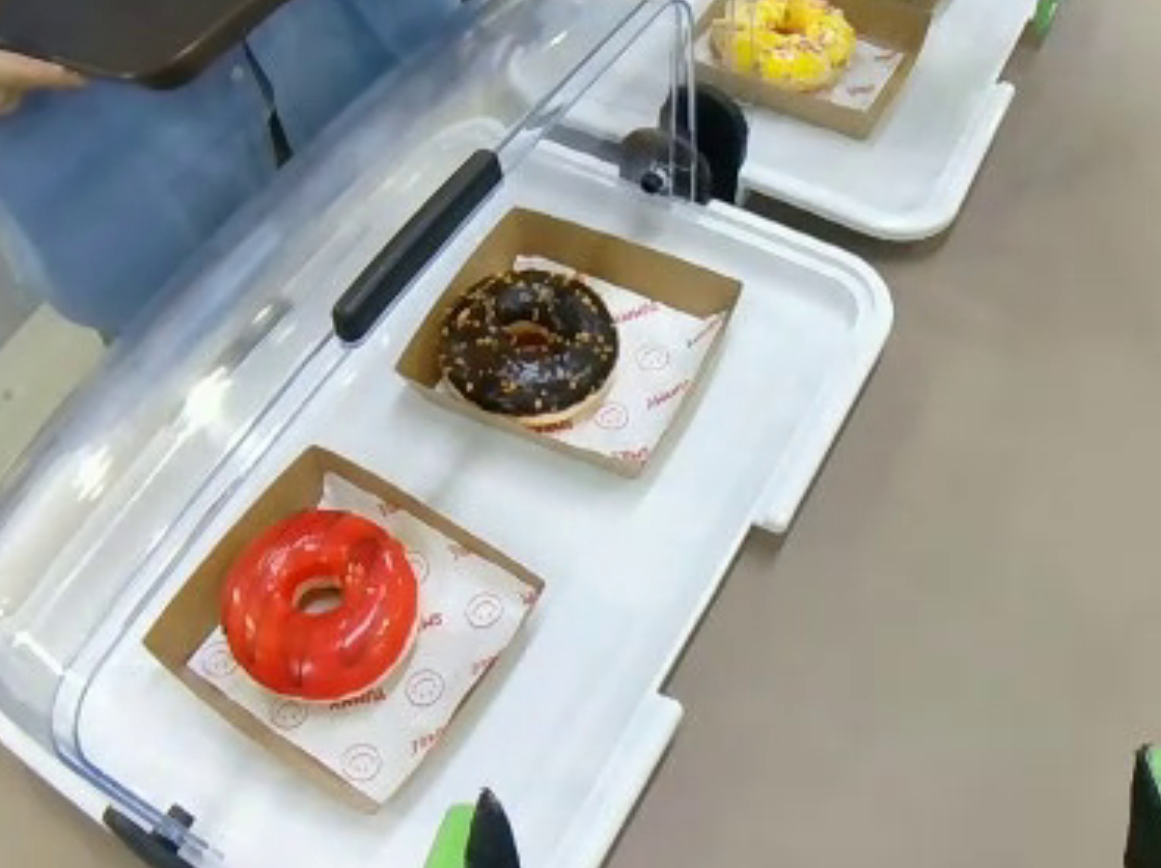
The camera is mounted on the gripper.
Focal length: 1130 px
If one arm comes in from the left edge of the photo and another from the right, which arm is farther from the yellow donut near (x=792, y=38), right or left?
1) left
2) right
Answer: 1
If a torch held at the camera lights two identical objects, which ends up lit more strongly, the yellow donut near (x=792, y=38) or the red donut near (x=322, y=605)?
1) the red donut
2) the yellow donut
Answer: 1
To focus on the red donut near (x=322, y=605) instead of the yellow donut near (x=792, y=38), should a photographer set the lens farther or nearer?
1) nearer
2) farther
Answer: 1
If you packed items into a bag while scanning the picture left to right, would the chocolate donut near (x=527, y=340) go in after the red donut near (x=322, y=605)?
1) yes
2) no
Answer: 1
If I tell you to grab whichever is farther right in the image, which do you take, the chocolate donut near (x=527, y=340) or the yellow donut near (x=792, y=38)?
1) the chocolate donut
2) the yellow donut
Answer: 2
